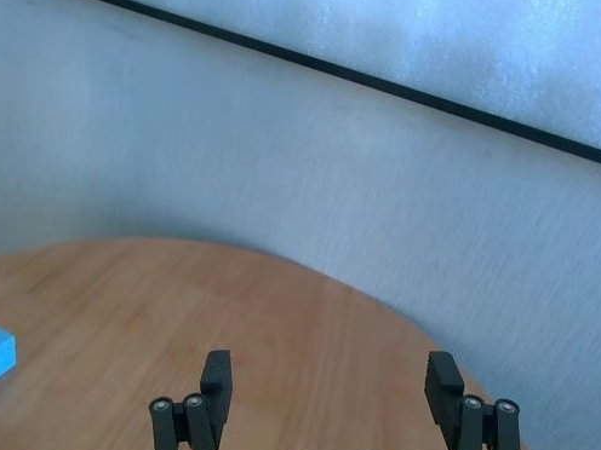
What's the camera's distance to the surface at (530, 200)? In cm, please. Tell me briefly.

The surface at (530, 200) appears at a camera distance of 47.4 cm.

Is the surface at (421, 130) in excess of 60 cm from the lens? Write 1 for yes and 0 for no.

0

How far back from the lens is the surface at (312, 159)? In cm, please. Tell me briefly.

Looking through the camera, the surface at (312, 159) is about 56.4 cm away.

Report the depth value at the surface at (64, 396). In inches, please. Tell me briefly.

The estimated depth of the surface at (64, 396) from the camera is 14.1 in.

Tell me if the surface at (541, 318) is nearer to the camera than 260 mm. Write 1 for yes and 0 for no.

0

